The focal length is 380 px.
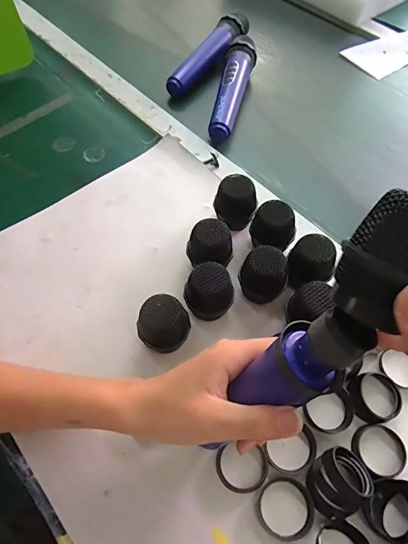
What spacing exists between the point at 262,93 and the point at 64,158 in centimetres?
31.9

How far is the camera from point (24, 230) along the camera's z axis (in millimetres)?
445

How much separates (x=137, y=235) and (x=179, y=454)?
24.0cm

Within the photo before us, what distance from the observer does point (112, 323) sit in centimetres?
39.4

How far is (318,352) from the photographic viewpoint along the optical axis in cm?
20.1

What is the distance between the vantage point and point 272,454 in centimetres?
32.7

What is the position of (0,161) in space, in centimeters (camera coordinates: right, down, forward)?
(-27.3, -14.8, 50.9)

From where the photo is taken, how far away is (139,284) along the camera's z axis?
414mm

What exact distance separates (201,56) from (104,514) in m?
0.612

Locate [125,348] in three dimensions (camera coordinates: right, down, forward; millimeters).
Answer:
(-78, 76, 377)

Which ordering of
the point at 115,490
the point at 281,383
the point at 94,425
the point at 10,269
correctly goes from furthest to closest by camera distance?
the point at 10,269 > the point at 115,490 > the point at 94,425 > the point at 281,383

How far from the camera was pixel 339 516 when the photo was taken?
301 mm

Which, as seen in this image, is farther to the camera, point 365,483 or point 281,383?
point 365,483

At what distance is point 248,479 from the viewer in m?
0.314

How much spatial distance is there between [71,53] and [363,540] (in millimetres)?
737

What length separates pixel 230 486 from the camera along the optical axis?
1.024 ft

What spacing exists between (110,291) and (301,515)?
271 mm

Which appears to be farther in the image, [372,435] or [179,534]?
[372,435]

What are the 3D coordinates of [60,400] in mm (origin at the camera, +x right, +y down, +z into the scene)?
(-106, 95, 280)

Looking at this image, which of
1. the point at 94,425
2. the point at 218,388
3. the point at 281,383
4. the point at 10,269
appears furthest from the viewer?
the point at 10,269

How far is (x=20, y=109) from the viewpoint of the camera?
1.845ft

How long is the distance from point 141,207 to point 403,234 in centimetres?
35.0

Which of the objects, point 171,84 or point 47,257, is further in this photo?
point 171,84
